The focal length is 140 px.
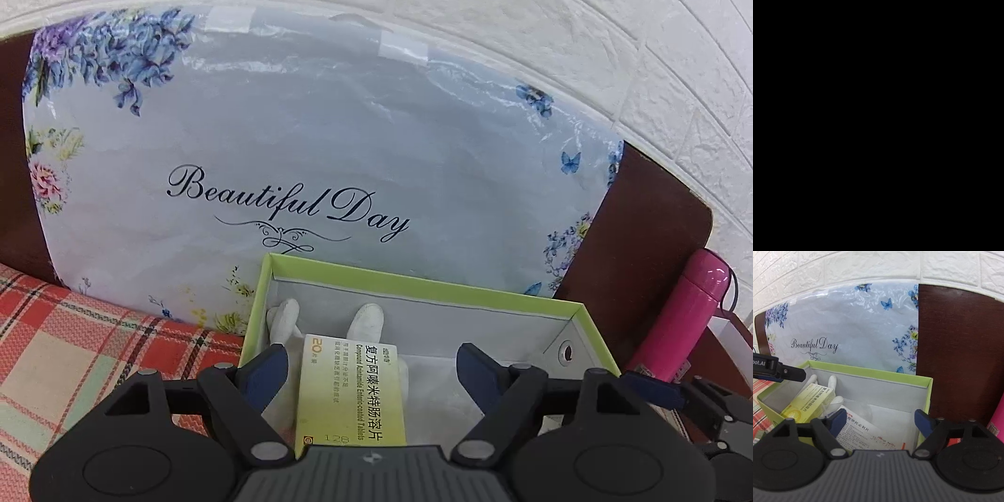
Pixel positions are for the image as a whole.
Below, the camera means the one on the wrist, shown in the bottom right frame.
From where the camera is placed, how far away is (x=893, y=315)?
21.3 centimetres

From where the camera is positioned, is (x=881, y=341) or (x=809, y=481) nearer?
(x=809, y=481)

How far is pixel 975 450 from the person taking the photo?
49mm

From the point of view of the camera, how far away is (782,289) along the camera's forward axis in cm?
29.6

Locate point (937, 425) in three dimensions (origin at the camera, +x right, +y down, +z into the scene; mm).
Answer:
(38, 31, 83)

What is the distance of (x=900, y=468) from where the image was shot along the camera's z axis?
4.7 centimetres

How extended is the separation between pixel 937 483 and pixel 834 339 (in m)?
0.284

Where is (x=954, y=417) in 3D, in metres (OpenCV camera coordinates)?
(0.150, 0.082, 0.249)

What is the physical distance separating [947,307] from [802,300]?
0.970 ft

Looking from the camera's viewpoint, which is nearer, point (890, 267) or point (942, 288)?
point (942, 288)

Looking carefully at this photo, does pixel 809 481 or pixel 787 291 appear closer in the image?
pixel 809 481

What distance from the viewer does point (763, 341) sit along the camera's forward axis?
0.413 m

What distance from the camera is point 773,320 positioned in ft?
1.081

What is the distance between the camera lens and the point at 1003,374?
17.5cm

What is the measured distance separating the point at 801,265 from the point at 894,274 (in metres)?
0.253

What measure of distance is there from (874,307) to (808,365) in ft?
0.683

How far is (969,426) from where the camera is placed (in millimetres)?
73

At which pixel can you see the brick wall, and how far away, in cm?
[879,268], 20.1 cm
